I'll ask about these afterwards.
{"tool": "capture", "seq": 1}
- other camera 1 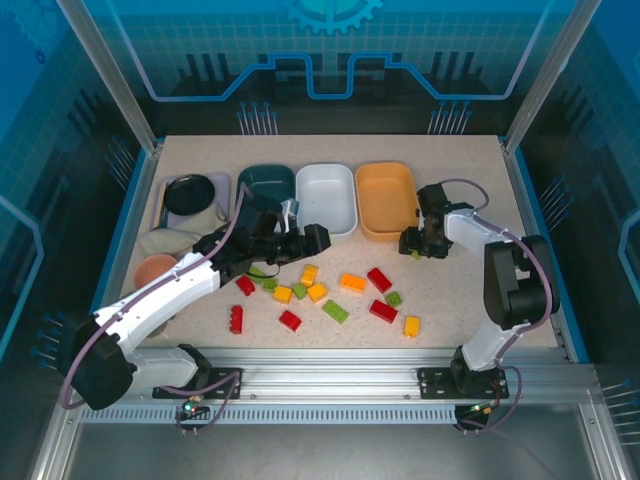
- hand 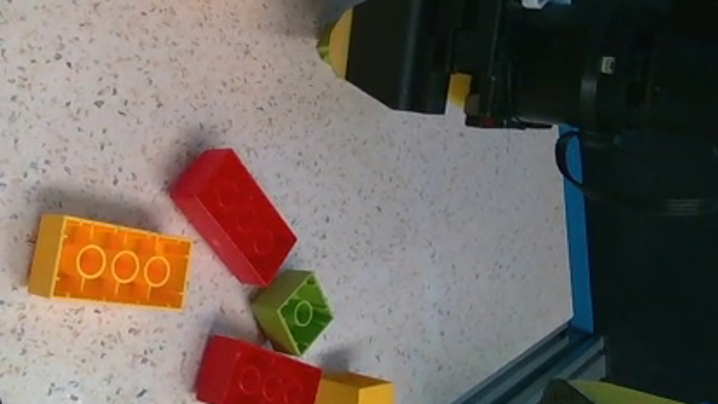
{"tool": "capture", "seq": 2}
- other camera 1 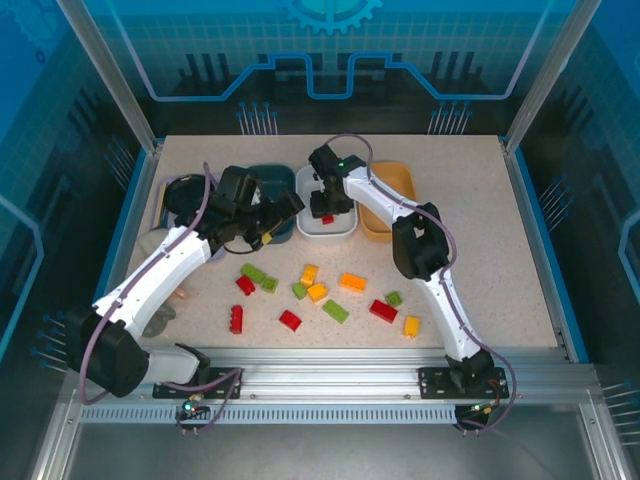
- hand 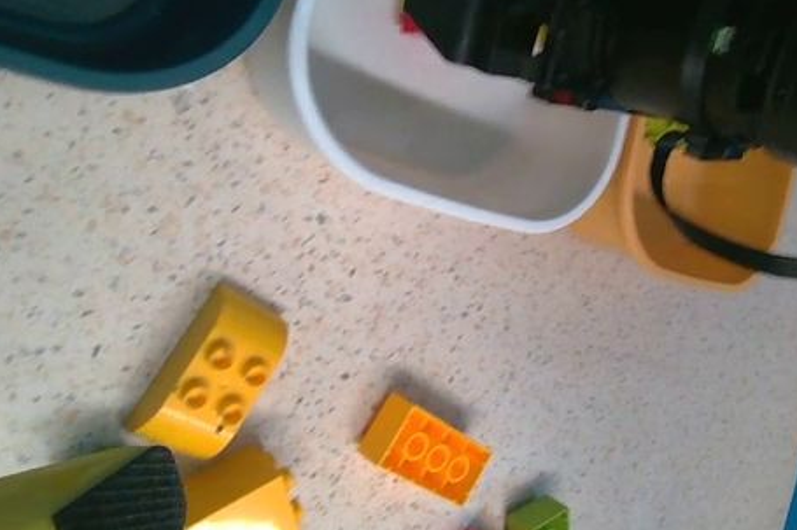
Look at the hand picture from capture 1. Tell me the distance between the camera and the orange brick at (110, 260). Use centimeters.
27.0

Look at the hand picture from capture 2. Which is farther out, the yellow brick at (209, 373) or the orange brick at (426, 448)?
orange brick

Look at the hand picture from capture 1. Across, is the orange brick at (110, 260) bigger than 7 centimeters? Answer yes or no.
no

